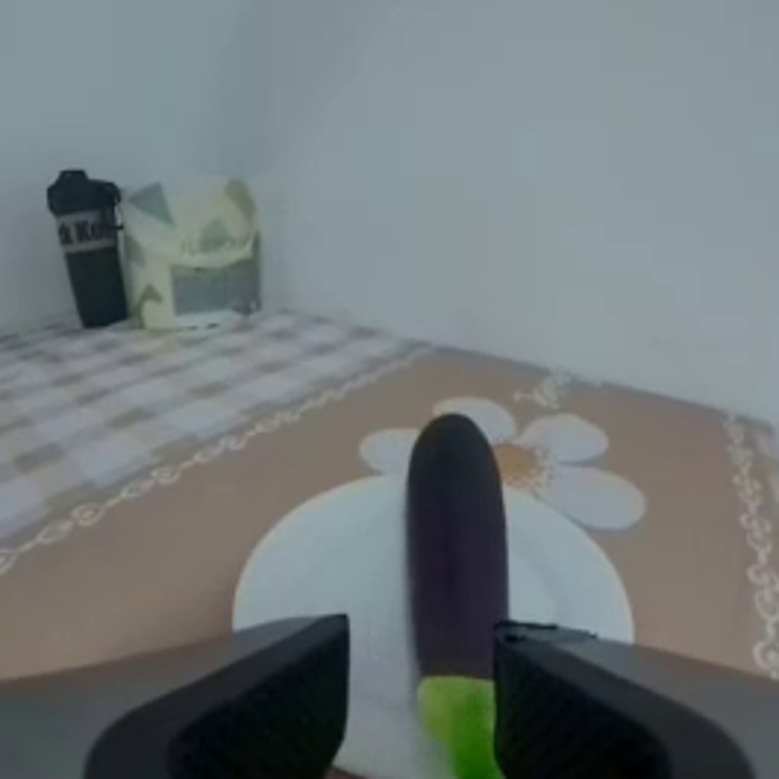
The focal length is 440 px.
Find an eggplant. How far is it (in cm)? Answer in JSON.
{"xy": [460, 601], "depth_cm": 13.9}
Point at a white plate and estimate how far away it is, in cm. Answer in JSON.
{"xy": [330, 554], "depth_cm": 18.5}
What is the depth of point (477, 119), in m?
0.421
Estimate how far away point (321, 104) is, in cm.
50.2
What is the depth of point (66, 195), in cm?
46.3
